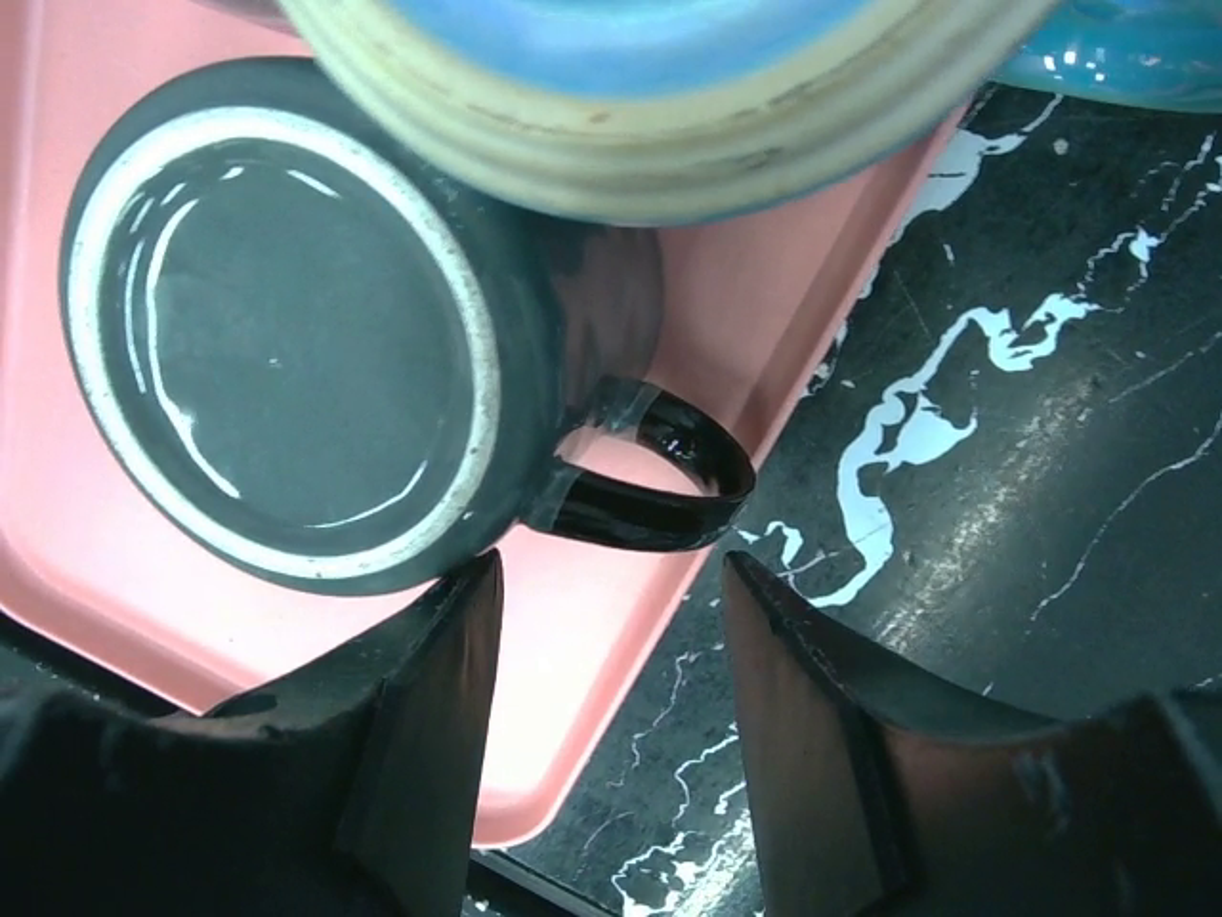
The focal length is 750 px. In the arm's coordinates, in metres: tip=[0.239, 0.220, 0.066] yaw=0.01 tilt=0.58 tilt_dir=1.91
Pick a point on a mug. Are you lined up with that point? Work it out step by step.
Mug: pixel (346, 358)
Spot straight below the gripper: (654, 478)
Error right in the image ≈ -0.030 m
Error up in the image ≈ 0.047 m
Image right, in the arm's axes = (cos(yaw), sin(yaw)) = (cos(0.01), sin(0.01)) = (1.000, 0.010)
Image up, in the arm's axes = (-sin(yaw), cos(yaw)) = (-0.010, 1.000)
Move = error right · image right + error up · image up = -0.030 · (1.000, 0.010) + 0.047 · (-0.010, 1.000) = (-0.030, 0.047) m
New position = tip + move = (0.239, 0.220) + (-0.030, 0.047) = (0.209, 0.267) m
Distance to move = √((-0.030)² + 0.047²) = 0.056 m
Lined up (within 0.02 m)? 0.056 ≥ 0.02, so no
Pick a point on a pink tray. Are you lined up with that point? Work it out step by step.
Pink tray: pixel (100, 574)
Spot straight below the gripper: (654, 478)
Error right in the image ≈ -0.190 m
Error up in the image ≈ -0.046 m
Image right, in the arm's axes = (cos(yaw), sin(yaw)) = (cos(0.01), sin(0.01)) = (1.000, 0.010)
Image up, in the arm's axes = (-sin(yaw), cos(yaw)) = (-0.010, 1.000)
Move = error right · image right + error up · image up = -0.190 · (1.000, 0.010) + (-0.046) · (-0.010, 1.000) = (-0.190, -0.048) m
New position = tip + move = (0.239, 0.220) + (-0.190, -0.048) = (0.049, 0.172) m
Distance to move = √((-0.190)² + (-0.048)²) = 0.196 m
Lined up (within 0.02 m)? 0.196 ≥ 0.02, so no
